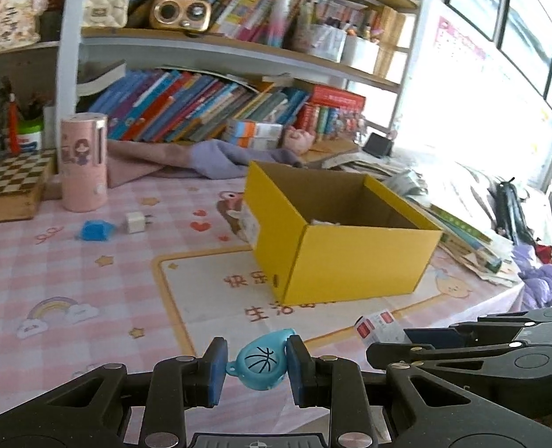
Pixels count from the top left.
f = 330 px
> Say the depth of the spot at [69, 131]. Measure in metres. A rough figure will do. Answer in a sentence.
In this image, the depth of the spot at [69, 131] is roughly 0.44 metres.
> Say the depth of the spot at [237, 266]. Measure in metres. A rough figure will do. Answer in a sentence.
In this image, the depth of the spot at [237, 266] is roughly 0.47 metres.
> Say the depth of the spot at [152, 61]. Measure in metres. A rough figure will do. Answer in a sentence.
In this image, the depth of the spot at [152, 61] is roughly 0.86 metres.
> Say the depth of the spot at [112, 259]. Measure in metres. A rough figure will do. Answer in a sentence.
In this image, the depth of the spot at [112, 259] is roughly 0.42 metres.
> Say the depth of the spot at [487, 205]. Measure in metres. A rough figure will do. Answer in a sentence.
In this image, the depth of the spot at [487, 205] is roughly 1.62 metres.
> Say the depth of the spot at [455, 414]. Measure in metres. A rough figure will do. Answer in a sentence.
In this image, the depth of the spot at [455, 414] is roughly 0.06 metres.
